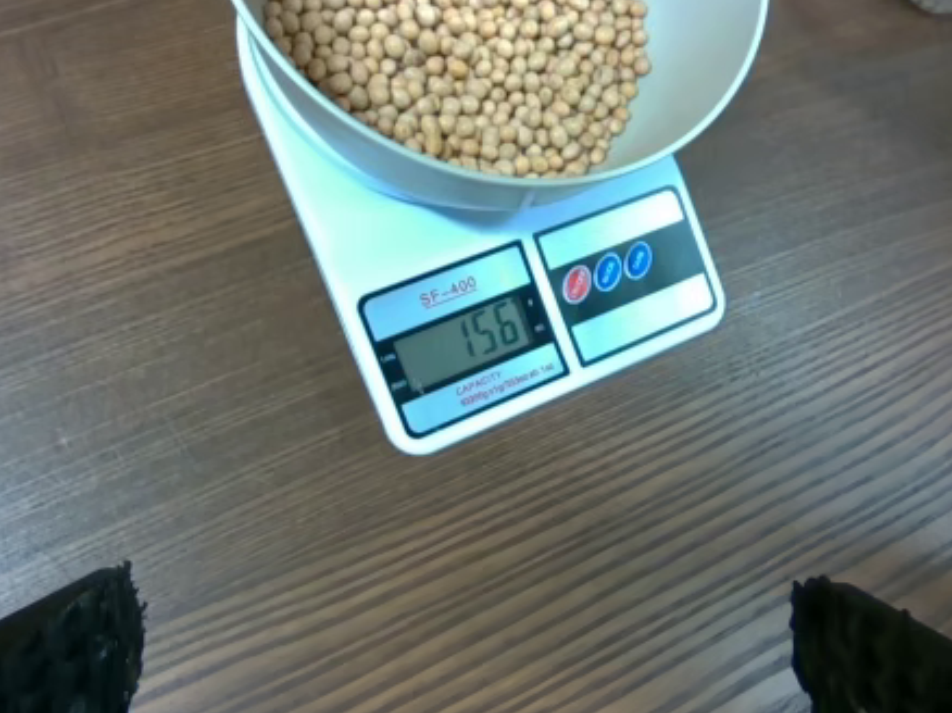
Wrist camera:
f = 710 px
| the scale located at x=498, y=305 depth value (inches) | 10.5 |
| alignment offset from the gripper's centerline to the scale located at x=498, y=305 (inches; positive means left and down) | -0.2, 1.0 |
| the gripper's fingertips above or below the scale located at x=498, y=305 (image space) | below |
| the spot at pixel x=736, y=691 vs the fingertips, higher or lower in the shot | lower |
